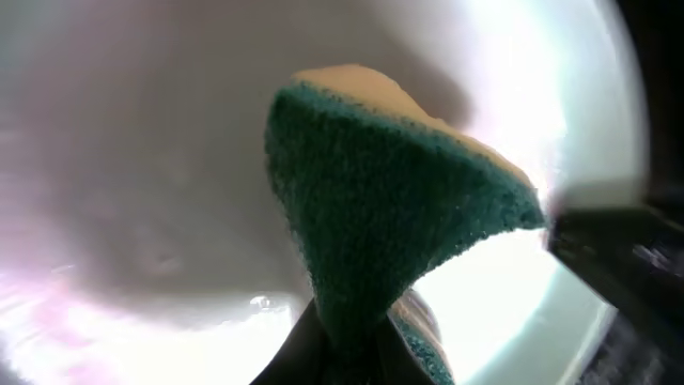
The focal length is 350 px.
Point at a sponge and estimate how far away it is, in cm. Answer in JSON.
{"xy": [395, 191], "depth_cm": 7.5}
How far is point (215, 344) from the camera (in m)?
0.105
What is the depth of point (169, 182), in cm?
9.2
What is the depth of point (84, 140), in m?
0.081
